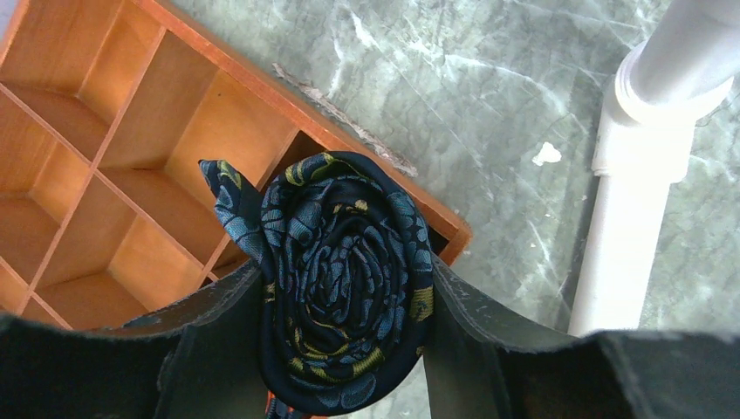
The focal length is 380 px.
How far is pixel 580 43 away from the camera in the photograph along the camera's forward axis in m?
0.179

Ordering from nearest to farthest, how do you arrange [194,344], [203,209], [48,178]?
1. [194,344]
2. [203,209]
3. [48,178]

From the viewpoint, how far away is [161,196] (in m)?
0.210

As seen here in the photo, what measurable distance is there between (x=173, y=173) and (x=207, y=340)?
19.4cm

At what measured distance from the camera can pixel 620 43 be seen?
175mm

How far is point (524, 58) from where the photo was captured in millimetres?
185

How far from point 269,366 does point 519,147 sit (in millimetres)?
153

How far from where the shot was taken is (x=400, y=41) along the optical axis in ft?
0.655

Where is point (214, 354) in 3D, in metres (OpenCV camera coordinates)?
(-0.032, 0.029, 0.076)

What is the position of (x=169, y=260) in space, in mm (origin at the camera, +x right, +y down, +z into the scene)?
(-129, 31, 242)

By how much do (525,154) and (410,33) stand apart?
87 mm

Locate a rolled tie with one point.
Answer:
(345,279)

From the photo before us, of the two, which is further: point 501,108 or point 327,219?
point 501,108

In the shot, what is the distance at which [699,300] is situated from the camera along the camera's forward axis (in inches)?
6.88

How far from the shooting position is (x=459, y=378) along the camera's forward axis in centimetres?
8.2

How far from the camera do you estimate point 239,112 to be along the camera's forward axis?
0.222 m

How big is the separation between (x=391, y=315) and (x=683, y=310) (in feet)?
0.515

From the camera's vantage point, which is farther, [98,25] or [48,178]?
[48,178]
